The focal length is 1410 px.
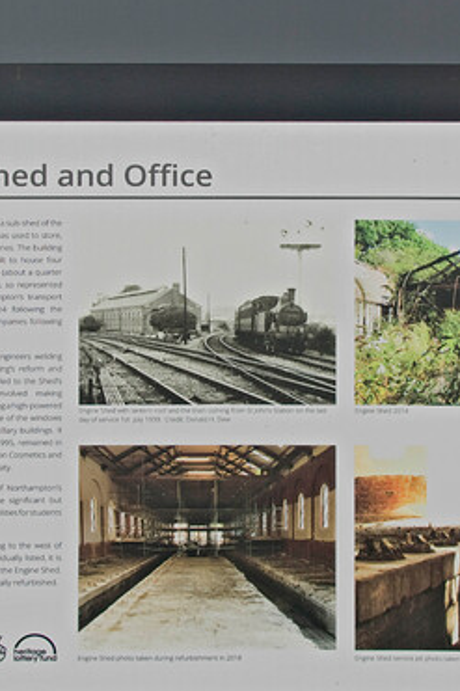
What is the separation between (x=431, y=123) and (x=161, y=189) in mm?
458

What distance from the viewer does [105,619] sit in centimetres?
233

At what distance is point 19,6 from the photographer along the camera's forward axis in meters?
2.34

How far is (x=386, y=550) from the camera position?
2302mm

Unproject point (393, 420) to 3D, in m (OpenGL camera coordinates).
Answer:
(0.27, -0.12, -2.31)

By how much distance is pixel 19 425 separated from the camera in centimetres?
231

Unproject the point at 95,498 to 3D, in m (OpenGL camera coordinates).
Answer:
(-0.22, -0.25, -2.31)

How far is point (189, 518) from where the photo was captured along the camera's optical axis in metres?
2.31

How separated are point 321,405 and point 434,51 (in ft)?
2.02

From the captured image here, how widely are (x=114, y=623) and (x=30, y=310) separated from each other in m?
0.53

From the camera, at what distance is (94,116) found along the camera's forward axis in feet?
7.62

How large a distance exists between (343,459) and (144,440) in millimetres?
327

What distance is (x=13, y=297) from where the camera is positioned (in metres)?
2.31

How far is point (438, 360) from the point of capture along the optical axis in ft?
7.60

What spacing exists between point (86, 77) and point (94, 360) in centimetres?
47

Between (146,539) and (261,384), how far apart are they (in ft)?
1.04

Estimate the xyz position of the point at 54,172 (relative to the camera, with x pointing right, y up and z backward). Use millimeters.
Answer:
(-288, 285, -2318)

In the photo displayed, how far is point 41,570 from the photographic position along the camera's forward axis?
91.3 inches
